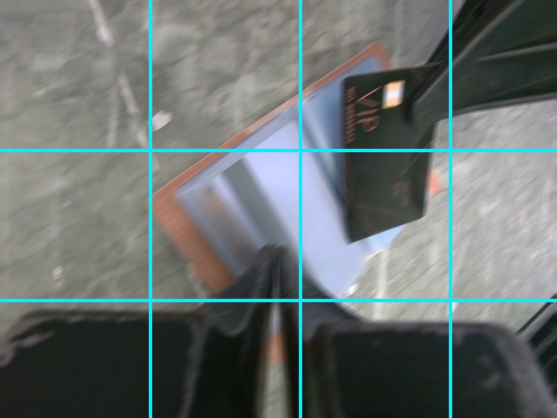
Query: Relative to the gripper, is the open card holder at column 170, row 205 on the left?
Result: yes
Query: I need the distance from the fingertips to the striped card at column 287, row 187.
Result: 32 mm
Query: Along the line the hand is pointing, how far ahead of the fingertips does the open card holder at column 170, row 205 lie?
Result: 14 mm
